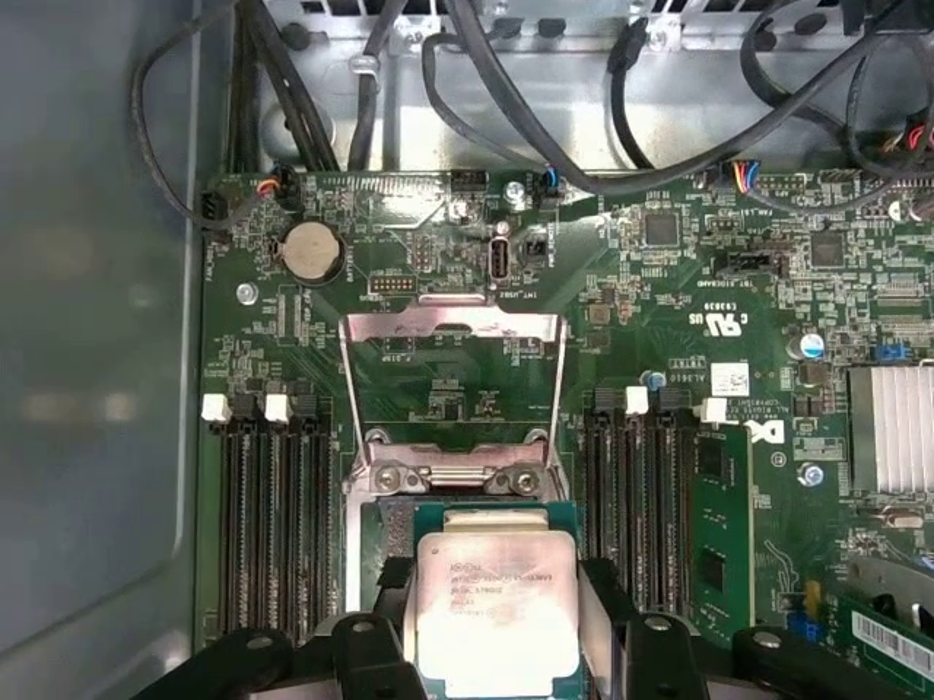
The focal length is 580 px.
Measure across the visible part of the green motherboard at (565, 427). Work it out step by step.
Actual size ≈ 21.8 cm
Opposite edges: (205, 416), (856, 436)
Size in the image = √((856 − 205)² + (436 − 416)²) = 651 px
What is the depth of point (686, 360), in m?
0.200
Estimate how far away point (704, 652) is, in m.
0.107
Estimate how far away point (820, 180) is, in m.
0.203
